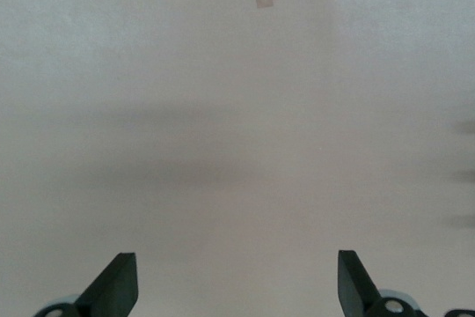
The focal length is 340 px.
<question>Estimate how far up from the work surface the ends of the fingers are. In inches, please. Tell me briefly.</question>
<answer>To bring its tips level with the work surface, the hand must descend 14.4 in.</answer>
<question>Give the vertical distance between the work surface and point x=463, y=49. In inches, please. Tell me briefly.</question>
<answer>Relative to the work surface, the height of point x=463, y=49 is 0.0 in.</answer>
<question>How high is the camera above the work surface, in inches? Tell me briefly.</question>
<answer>The camera is 20.2 in above the work surface.</answer>
